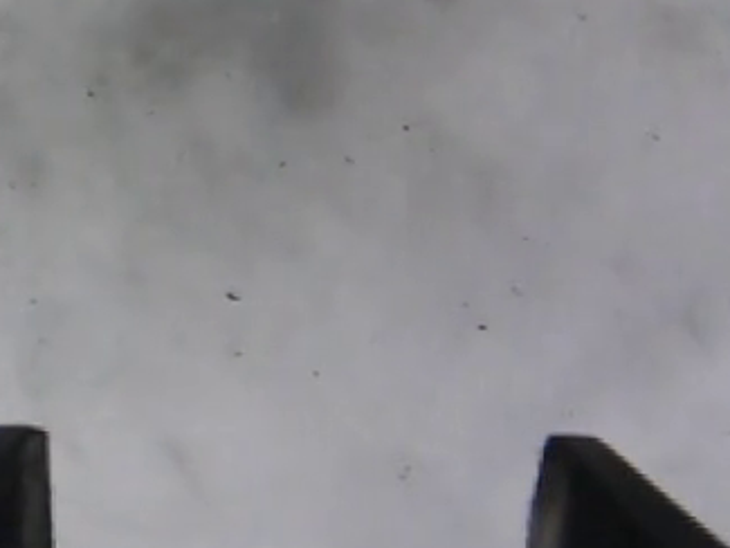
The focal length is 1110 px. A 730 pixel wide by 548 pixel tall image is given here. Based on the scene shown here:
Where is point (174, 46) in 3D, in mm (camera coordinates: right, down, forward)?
(-31, -38, 179)

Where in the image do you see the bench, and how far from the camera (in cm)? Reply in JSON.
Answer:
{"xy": [284, 57], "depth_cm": 18.2}

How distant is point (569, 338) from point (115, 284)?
7.9 centimetres

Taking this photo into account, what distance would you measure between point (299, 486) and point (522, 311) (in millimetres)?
50

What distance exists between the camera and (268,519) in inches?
7.80

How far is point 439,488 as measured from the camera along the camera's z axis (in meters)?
0.201

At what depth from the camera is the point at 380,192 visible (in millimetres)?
188

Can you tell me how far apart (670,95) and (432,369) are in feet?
0.203

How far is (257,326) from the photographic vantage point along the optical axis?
19.1 centimetres

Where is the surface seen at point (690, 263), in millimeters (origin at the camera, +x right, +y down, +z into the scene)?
(56, -2, 198)

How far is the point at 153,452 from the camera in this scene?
0.193 m

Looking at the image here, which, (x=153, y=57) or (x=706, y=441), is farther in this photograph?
(x=706, y=441)

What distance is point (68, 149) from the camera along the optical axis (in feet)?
0.592

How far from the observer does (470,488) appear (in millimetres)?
202

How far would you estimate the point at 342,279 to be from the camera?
19.1 cm

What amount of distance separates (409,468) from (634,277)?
0.169 ft

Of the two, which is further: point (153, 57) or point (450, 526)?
point (450, 526)
